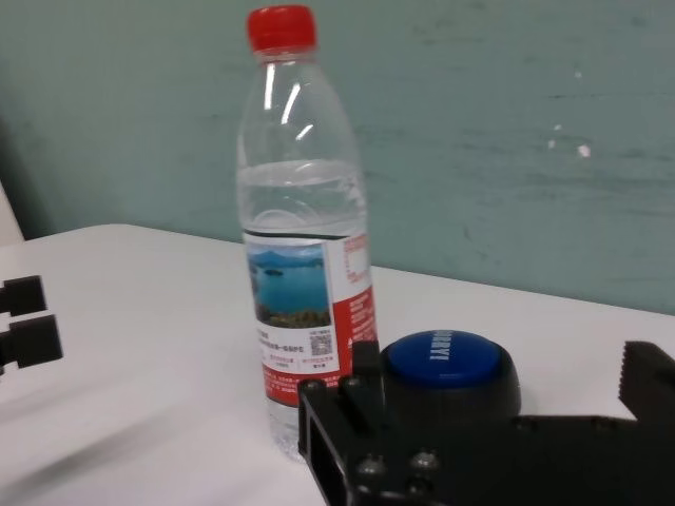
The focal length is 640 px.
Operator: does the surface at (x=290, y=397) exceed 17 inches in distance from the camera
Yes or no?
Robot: No
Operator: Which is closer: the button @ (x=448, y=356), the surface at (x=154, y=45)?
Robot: The button @ (x=448, y=356)
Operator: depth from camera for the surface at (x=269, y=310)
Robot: 0.310 metres
